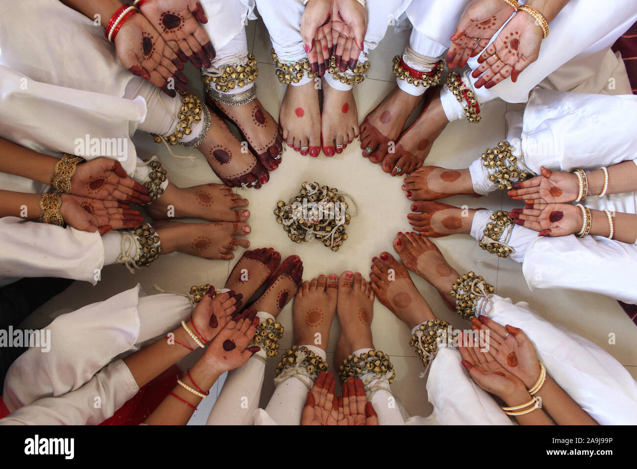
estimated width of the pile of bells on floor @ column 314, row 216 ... 16.4 cm
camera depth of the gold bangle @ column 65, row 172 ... 78.6 cm
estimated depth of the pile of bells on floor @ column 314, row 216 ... 101.7 cm
